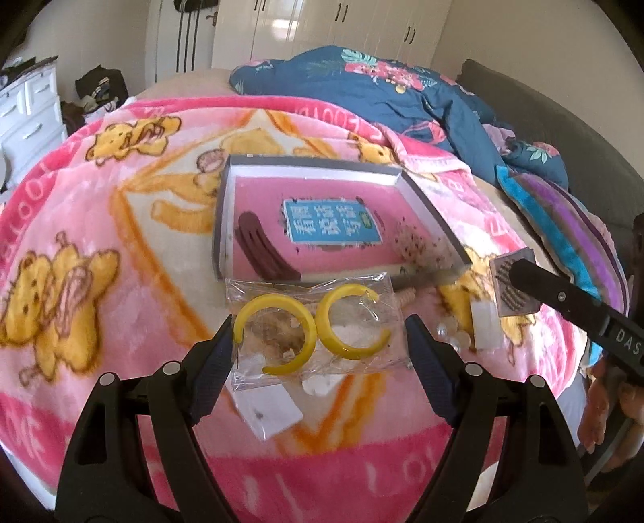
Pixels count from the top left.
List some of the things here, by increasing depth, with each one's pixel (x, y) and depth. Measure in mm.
1. white card: [269, 411], 154 mm
2. clear plastic ball: [464, 339], 214 mm
3. clear plastic ball: [448, 326], 231 mm
4. white card: [488, 334], 240 mm
5. pink box: [252, 241], 263 mm
6. blue floral duvet: [424, 105], 564 mm

